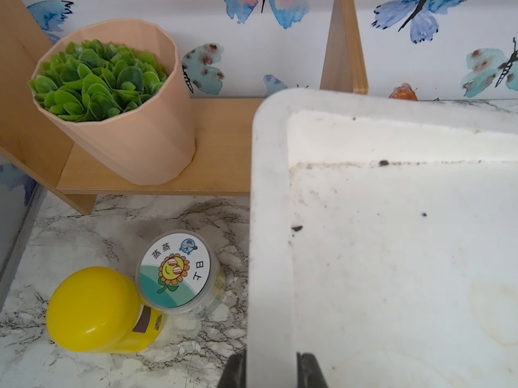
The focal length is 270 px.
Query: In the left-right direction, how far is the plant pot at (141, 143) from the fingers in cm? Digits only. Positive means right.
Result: -11.8
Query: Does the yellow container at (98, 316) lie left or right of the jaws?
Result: left
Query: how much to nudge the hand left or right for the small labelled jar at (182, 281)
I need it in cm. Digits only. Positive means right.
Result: -8.7
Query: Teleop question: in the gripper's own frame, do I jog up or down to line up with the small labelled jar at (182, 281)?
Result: down
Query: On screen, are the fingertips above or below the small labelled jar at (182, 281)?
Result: below
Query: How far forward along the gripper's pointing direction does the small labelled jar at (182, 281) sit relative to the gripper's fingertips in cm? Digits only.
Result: 15.7
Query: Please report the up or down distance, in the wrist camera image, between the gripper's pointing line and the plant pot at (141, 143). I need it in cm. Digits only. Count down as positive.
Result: -2.6
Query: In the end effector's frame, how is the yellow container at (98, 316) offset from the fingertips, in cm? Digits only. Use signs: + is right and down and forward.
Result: -15.0, 10.0, 11.4
